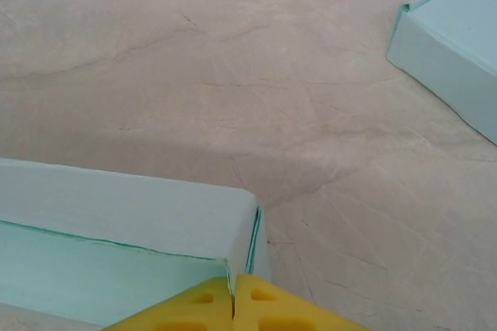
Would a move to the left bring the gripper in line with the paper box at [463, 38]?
no
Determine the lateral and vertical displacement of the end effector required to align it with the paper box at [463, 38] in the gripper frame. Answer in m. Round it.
It's 0.13 metres to the right and 0.04 metres up.
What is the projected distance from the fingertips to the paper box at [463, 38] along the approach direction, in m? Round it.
Roughly 0.15 metres ahead of the tips.
